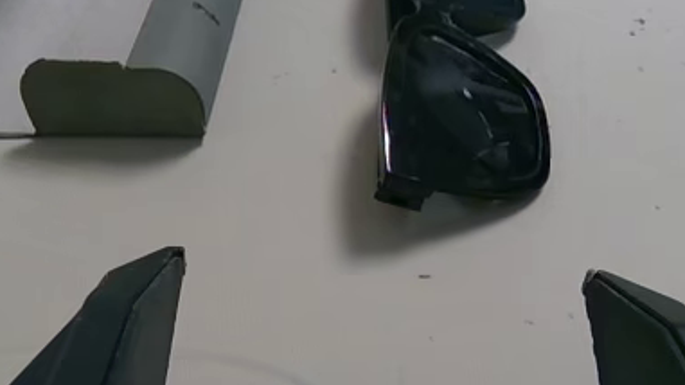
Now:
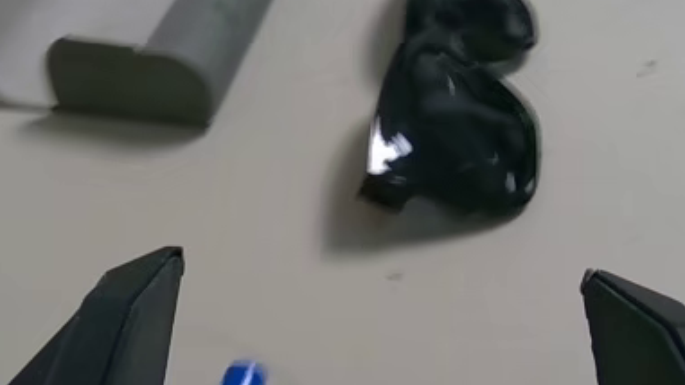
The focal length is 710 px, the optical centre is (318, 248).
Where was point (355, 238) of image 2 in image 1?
[374, 240]
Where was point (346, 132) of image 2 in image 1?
[348, 125]
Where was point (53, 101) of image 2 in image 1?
[31, 128]
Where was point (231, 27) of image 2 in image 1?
[211, 28]
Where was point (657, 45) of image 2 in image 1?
[645, 0]
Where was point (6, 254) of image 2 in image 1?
[12, 300]
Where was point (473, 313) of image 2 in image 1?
[509, 307]
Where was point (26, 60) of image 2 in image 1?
out of view
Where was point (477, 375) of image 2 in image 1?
[523, 372]
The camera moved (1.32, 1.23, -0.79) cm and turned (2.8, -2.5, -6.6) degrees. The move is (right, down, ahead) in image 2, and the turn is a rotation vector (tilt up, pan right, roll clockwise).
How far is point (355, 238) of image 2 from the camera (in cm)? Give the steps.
Same point in image 1: (374, 240)
Lens distortion: small
With the camera's turn undone = (374, 240) rotated by (-2.8, 2.5, 6.6) degrees = (404, 283)
Disparity in x = 404 − 355 = 49 px
Pixels from centre = 404 − 318 = 86 px
Depth = (focal length × move right − pixels from centre × move ahead) ÷ disparity = (710 × 1.32 − 86 × (-0.79)) ÷ 49 = (937.2 − (-67.94)) ÷ 49 = 1005.14 ÷ 49 = 20.5 cm
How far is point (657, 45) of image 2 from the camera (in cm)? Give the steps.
Same point in image 1: (645, 0)
Lens distortion: small
With the camera's turn undone = (645, 0) rotated by (-2.8, 2.5, 6.6) degrees = (703, 74)
Disparity in x = 703 − 657 = 46 px
Pixels from centre = 703 − 318 = 385 px
Depth = (focal length × move right − pixels from centre × move ahead) ÷ disparity = (710 × 1.32 − 385 × (-0.79)) ÷ 46 = (937.2 − (-304.15)) ÷ 46 = 1241.35 ÷ 46 = 27.0 cm
